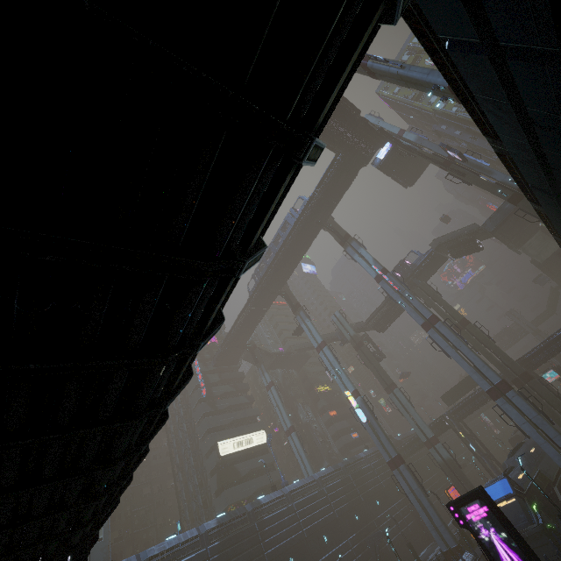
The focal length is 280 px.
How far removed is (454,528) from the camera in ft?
137

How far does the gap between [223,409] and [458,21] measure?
61.2 m

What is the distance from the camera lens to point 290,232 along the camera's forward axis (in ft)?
152

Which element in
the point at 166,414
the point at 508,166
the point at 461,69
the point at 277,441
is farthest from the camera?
the point at 277,441

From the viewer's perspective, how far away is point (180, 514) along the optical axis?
49.6m

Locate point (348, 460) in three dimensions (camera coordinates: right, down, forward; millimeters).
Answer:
(11421, 30283, 47156)

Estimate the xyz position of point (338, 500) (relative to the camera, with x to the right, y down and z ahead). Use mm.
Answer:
(8300, 31388, 39938)

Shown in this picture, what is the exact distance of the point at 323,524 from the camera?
36438 mm

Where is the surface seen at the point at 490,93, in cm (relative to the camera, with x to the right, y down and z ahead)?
(339, -302, 452)

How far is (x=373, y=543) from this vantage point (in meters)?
36.3

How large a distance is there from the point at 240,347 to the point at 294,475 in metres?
32.0

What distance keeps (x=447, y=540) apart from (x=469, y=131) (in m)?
56.2

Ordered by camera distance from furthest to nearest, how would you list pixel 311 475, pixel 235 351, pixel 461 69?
1. pixel 235 351
2. pixel 311 475
3. pixel 461 69

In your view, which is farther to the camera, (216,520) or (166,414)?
(216,520)

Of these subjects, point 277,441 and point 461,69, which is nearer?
point 461,69

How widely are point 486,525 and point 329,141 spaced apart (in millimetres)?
38933

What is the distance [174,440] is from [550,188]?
6586 centimetres

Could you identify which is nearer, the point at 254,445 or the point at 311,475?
the point at 311,475

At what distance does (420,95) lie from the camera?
5103 cm

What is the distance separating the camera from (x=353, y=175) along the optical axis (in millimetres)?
43094

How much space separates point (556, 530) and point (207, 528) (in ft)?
103

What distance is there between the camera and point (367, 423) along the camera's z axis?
38125 millimetres

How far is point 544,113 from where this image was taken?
13.6 feet
